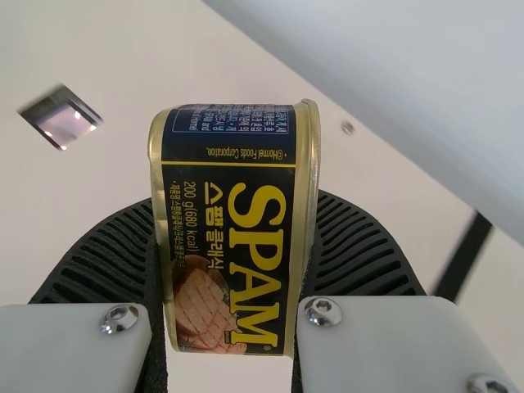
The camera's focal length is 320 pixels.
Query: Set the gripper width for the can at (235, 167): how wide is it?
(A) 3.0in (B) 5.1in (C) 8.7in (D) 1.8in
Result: (D) 1.8in
